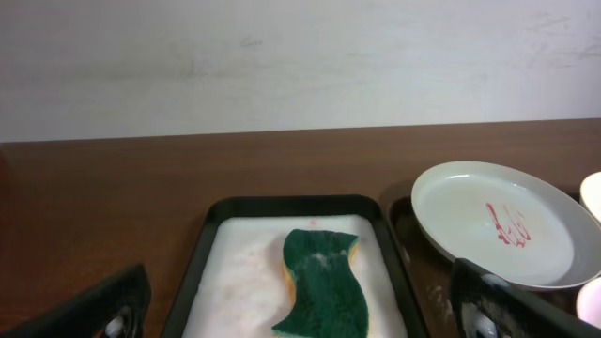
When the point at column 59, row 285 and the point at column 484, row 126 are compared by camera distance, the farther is the point at column 484, row 126.
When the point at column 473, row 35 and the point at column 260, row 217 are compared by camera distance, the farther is the point at column 473, row 35.
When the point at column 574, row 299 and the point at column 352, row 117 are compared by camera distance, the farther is the point at column 352, row 117.
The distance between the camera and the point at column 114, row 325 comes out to 0.08 meters.
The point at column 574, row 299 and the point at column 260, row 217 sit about 0.32 meters from each other.
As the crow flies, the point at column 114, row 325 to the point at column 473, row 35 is 0.67 meters.
